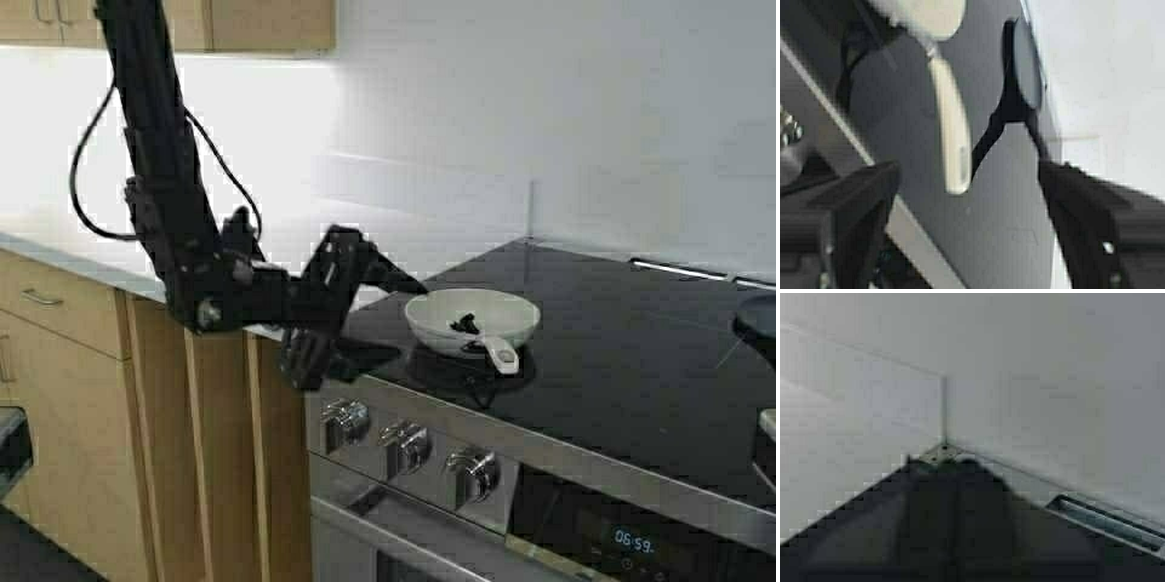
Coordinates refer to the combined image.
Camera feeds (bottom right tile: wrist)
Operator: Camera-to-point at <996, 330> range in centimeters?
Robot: It's roughly 93.1 cm from the lens.
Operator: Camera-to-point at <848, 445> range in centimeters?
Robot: It's roughly 107.8 cm from the lens.
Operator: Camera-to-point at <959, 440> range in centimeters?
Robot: It's roughly 105.0 cm from the lens.
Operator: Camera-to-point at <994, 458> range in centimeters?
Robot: It's roughly 102.1 cm from the lens.
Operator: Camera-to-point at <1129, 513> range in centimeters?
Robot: It's roughly 91.3 cm from the lens.
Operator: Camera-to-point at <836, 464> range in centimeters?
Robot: It's roughly 103.6 cm from the lens.
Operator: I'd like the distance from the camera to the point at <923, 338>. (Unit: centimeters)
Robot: The camera is 101.4 cm from the point at <923, 338>.
